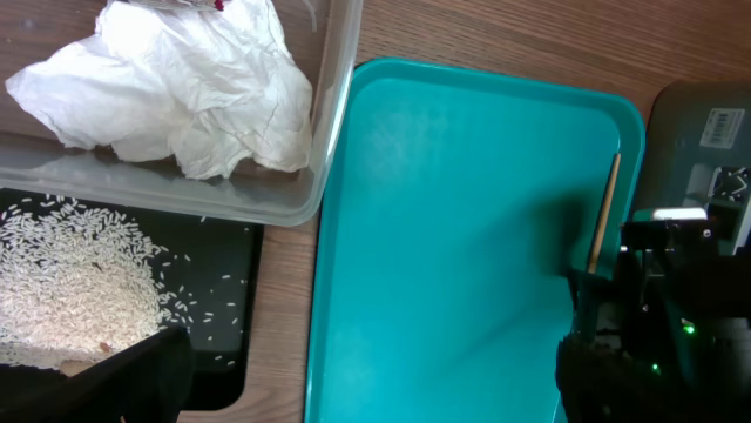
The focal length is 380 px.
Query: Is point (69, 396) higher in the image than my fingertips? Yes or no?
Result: No.
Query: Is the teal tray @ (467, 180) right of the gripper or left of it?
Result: Right.
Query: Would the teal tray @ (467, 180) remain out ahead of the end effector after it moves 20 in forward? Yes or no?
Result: No.
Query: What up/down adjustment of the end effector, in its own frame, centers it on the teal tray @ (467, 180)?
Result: Down by 2.2 in.
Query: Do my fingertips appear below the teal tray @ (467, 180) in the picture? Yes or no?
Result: Yes.
